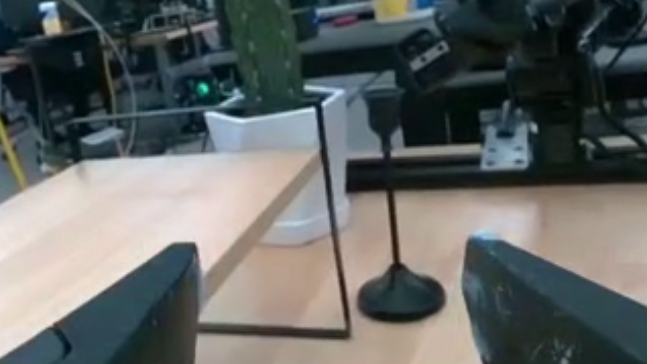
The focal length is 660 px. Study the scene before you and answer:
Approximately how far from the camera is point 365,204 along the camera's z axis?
2.505 ft

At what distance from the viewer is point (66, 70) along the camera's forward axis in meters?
4.117

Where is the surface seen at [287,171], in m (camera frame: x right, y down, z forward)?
(-0.022, -0.006, 0.399)

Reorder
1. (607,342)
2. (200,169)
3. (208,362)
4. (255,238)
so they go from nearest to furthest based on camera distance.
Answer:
(607,342)
(255,238)
(200,169)
(208,362)

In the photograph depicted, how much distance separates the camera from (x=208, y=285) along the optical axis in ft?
0.903

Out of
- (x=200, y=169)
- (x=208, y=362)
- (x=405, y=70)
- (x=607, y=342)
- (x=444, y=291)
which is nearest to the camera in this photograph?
(x=607, y=342)

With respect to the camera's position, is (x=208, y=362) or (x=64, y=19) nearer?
(x=208, y=362)

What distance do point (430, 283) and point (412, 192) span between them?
253 millimetres

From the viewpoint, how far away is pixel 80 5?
4082 millimetres

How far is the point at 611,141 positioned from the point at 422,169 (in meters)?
0.220

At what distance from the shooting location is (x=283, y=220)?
67.0cm

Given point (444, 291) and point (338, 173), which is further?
point (338, 173)

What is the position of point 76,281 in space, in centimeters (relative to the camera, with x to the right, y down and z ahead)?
(-10.8, 4.4, 28.2)

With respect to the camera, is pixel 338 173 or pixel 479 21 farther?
pixel 338 173

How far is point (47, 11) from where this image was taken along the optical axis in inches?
157.53

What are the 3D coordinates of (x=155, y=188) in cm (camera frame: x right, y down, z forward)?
(-10.5, 0.4, 40.3)

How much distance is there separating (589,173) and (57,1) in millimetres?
4003

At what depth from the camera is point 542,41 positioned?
68.3cm

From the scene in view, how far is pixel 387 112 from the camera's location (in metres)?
0.483

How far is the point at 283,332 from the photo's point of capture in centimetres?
51.0

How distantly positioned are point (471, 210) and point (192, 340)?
0.631 m

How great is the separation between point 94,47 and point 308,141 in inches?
155.84

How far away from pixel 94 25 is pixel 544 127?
3893mm
